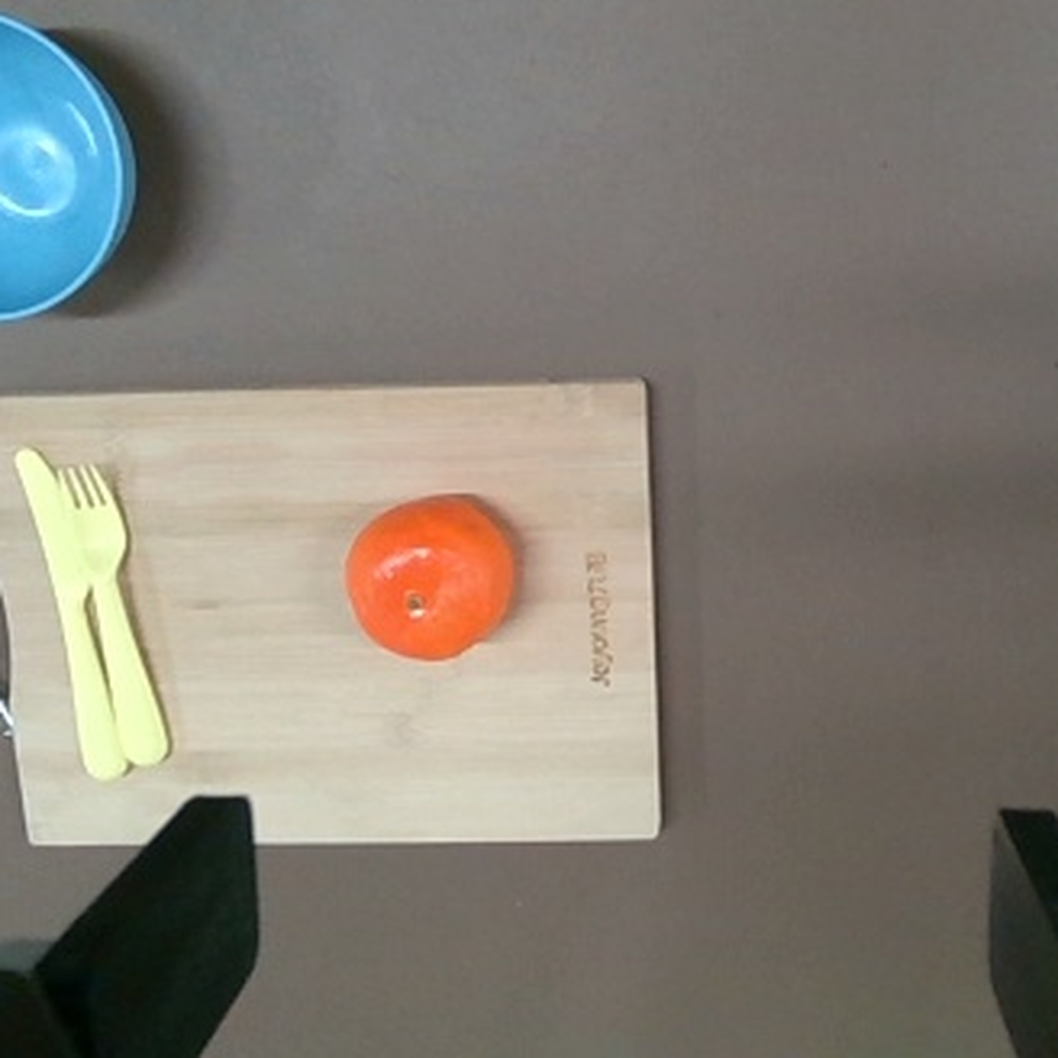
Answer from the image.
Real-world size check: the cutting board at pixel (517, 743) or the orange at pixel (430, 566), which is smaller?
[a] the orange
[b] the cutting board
[a]
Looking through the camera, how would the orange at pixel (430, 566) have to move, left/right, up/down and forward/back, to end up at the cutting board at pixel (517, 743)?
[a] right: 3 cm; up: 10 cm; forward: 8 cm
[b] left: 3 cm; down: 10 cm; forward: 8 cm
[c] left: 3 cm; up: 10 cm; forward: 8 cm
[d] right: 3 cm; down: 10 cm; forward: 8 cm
[d]
